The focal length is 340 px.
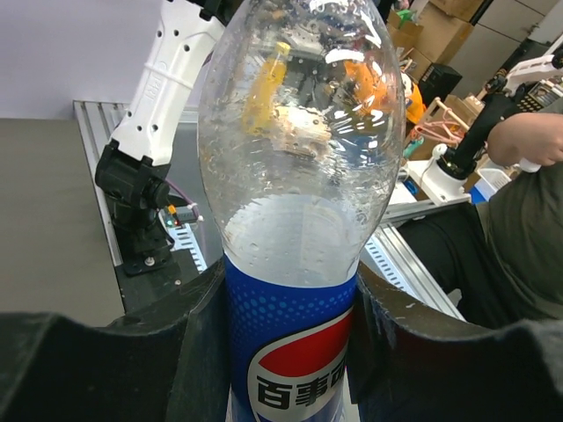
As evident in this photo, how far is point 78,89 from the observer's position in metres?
0.66

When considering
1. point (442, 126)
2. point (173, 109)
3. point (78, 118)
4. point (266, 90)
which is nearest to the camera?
point (266, 90)

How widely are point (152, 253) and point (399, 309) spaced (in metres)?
0.49

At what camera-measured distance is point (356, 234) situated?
0.09m

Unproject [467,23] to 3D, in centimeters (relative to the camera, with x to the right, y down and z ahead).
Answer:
(171.4, -177.9, 320.7)

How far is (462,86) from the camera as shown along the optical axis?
3806 millimetres

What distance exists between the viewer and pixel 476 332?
4.0cm

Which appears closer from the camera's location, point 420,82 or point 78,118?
point 78,118

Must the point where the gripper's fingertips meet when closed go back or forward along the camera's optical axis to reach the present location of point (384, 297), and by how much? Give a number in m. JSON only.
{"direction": "back", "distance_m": 0.059}

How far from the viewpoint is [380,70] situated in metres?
0.08

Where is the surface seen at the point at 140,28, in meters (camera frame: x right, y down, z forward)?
(-0.269, -0.338, 0.628)

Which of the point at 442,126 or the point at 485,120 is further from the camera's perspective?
the point at 442,126

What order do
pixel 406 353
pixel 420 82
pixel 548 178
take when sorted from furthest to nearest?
1. pixel 420 82
2. pixel 548 178
3. pixel 406 353

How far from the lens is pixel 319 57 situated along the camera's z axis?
0.07 m

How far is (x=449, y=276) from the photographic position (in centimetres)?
85.4

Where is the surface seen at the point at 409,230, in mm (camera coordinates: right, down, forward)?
(307, 48, 852)

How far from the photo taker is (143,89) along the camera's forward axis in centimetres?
41.3

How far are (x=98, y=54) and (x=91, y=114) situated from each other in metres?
0.11

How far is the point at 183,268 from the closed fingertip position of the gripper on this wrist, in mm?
415

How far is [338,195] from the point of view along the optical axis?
3.17 inches

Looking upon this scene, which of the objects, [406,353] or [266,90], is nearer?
[406,353]

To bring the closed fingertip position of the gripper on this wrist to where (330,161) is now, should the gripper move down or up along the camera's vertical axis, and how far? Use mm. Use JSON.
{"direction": "up", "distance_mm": 30}

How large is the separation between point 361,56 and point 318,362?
8.0 cm

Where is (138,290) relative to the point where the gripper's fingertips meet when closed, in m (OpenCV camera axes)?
(-0.208, 0.092, 0.331)

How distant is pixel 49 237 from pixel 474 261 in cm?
91.7

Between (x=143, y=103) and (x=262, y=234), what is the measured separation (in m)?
0.40

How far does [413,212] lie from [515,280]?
0.31 metres
